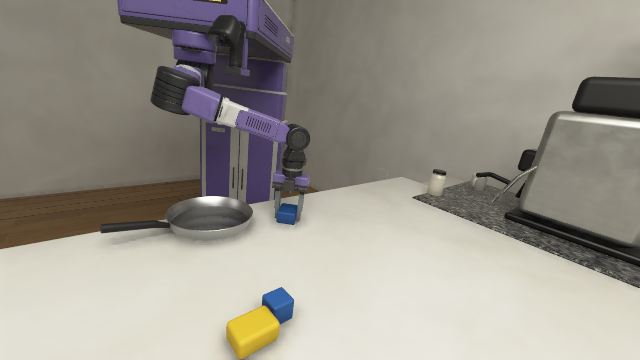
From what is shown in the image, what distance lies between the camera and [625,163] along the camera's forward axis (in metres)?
0.89

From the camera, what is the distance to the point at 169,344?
17.18 inches

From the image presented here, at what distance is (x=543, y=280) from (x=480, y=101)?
5.107 ft

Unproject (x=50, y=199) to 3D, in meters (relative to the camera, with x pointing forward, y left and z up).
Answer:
(2.355, 2.316, -0.168)

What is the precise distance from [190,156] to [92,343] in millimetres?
2990

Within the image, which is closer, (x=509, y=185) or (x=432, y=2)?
(x=509, y=185)

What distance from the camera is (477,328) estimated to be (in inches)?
21.65

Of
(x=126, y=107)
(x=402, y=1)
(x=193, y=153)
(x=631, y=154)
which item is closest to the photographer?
(x=631, y=154)

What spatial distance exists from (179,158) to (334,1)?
2.38 metres

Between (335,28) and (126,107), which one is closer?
(126,107)

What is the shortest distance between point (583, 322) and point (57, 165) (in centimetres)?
345.5

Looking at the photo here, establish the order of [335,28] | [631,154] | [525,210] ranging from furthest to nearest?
1. [335,28]
2. [525,210]
3. [631,154]

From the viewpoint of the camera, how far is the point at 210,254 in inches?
26.51

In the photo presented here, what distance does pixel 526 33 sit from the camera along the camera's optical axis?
171.5cm

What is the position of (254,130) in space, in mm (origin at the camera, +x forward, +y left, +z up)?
(752, 180, 136)

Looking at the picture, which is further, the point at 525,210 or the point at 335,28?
the point at 335,28

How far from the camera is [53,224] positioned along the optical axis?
200.5cm

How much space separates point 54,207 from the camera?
88.04 inches

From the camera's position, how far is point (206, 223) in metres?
0.81

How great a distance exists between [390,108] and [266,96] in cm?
135.3

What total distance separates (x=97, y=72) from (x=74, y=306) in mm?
2719

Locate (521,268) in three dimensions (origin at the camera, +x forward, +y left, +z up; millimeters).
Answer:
(792, -583, -256)

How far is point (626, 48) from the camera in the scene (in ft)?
4.65
